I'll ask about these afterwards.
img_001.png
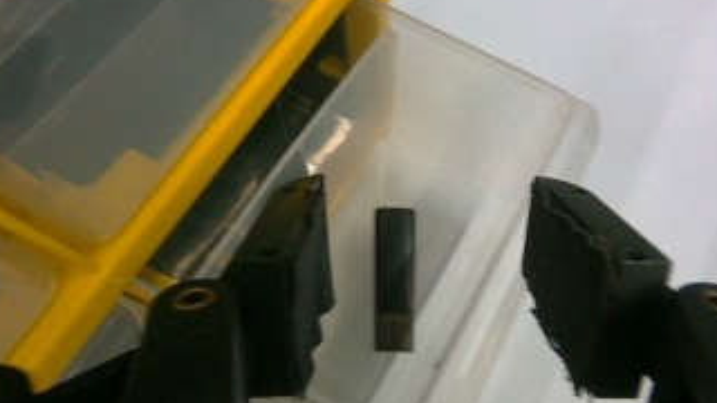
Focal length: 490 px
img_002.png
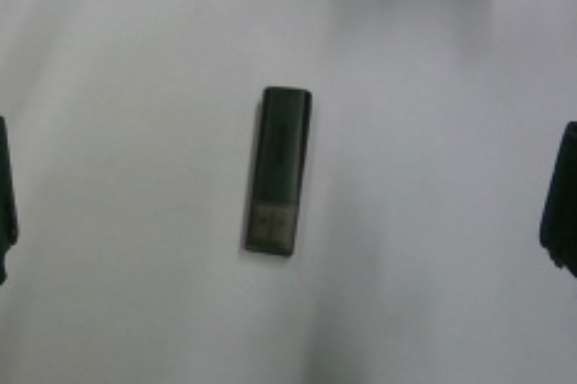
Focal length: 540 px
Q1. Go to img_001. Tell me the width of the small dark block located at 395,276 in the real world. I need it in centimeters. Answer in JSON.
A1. {"result_cm": 1.6}

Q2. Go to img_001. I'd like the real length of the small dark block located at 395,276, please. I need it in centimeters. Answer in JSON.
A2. {"result_cm": 5.8}

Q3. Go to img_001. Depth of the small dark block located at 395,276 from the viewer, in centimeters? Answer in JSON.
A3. {"result_cm": 19.9}

